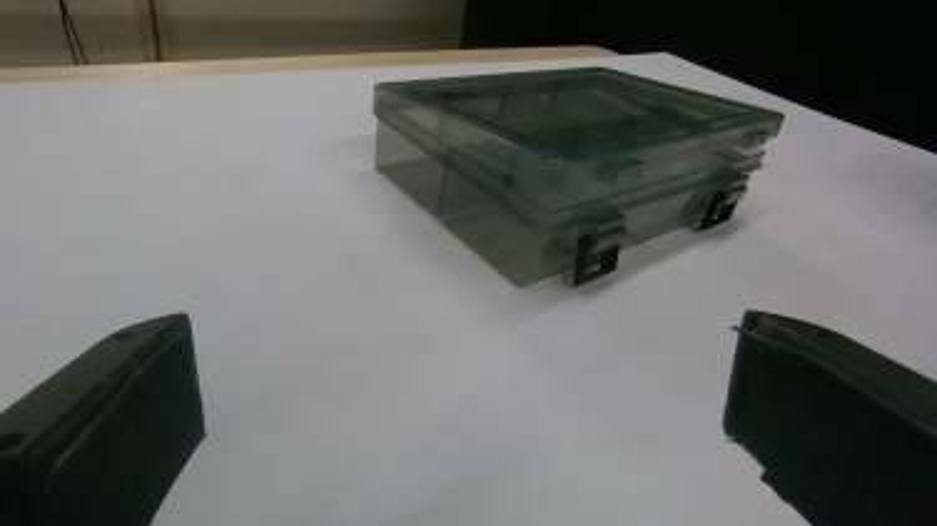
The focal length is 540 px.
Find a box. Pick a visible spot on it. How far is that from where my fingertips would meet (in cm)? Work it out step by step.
Where the fingertips would meet: at (458, 325), depth ≈ 11.2 cm
Box: at (564, 163), depth ≈ 21.1 cm
Ahead = object depth − fingertip depth = 21.1 − 11.2 = 9.9 cm
Right of the fingertips ≈ 5.1 cm
Down from the fingertips ≈ -5.8 cm
Total distance = √(ahead² + right² + down²) = √(9.9² + 5.1² + (-5.8)²) = 12.6 cm
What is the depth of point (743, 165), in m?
0.301
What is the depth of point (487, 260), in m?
0.255
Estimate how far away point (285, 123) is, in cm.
34.3
